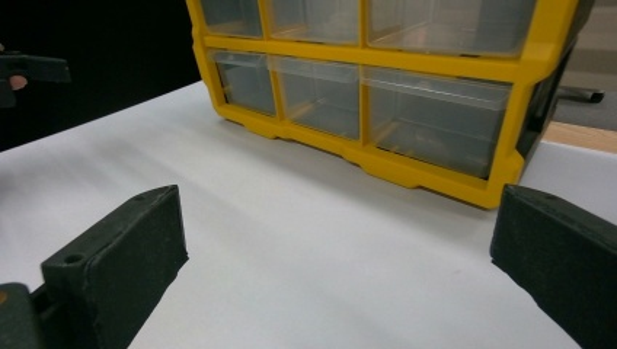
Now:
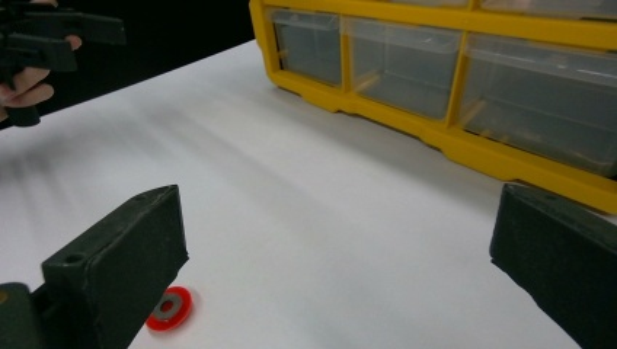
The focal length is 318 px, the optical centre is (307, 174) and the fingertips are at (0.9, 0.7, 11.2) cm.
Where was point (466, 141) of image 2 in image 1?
[378, 156]
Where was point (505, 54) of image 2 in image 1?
[389, 81]
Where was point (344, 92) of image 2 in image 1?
[279, 120]
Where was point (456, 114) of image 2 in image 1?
[367, 133]
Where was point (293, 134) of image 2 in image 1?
[233, 160]
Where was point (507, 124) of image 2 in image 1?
[412, 140]
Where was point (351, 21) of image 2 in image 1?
[276, 59]
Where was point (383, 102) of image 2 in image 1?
[311, 127]
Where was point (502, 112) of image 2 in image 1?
[411, 131]
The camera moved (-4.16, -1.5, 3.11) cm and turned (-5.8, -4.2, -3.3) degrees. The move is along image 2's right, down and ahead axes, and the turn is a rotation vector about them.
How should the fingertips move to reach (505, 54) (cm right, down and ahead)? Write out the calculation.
Same point in image 1: (389, 81)
Lens distortion: small
Without the rotation = (389, 81) rotated by (5.8, 4.2, 3.3) degrees = (424, 48)
Parallax in x = 424 - 505 = -81 px
Pixels from centre = 424 - 307 = 117 px
Depth = (focal length × move right - pixels from centre × move ahead) / parallax = (318 × (-4.16) - 117 × 3.11) / (-81) = (-1322.88 - 363.87) / (-81) = -1686.75 / (-81) = 20.8 cm
Right of the camera = (x - centre x) × depth / focal length = (505 - 307) × 20.8 / 318 = 13.0 cm
Down from the camera = (y - centre y) × depth / focal length = (54 - 174) × 20.8 / 318 = -7.8 cm
Offset = (right, down, depth) - fingertips = (13.0, -7.8, 20.8) - (0.9, 0.7, 11.2) = (12.1, -8.5, 9.6) cm
Would closing now pinch that exact spot? no
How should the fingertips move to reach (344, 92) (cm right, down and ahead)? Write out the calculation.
Same point in image 1: (279, 120)
Lens distortion: small
Without the rotation = (279, 120) rotated by (5.8, 4.2, 3.3) degrees = (306, 86)
Parallax in x = 306 - 344 = -38 px
Pixels from centre = 306 - 307 = -1 px
Depth = (focal length × move right - pixels from centre × move ahead) / parallax = (318 × (-4.16) - (-1) × 3.11) / (-38) = (-1322.88 - (-3.11)) / (-38) = -1319.77 / (-38) = 34.7 cm
Right of the camera = (x - centre x) × depth / focal length = (344 - 307) × 34.7 / 318 = 4.0 cm
Down from the camera = (y - centre y) × depth / focal length = (92 - 174) × 34.7 / 318 = -8.9 cm
Offset = (right, down, depth) - fingertips = (4.0, -8.9, 34.7) - (0.9, 0.7, 11.2) = (3.1, -9.6, 23.5) cm
Would closing now pinch that exact spot? no
